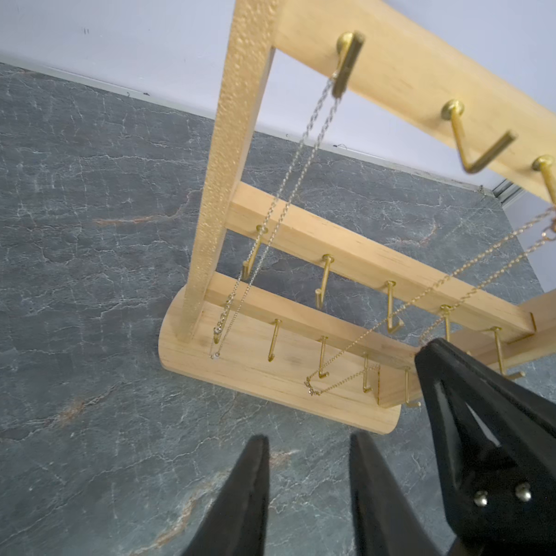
> how far till the fingertips are even with the top rail at pixel (398, 85)
4.9 cm in the pointing direction.
> Relative to the gripper's current aim, how far over and up or down is the top rail at pixel (398, 85)?
Needs 2.9 cm right and 9.3 cm up to point at the top rail at pixel (398, 85).
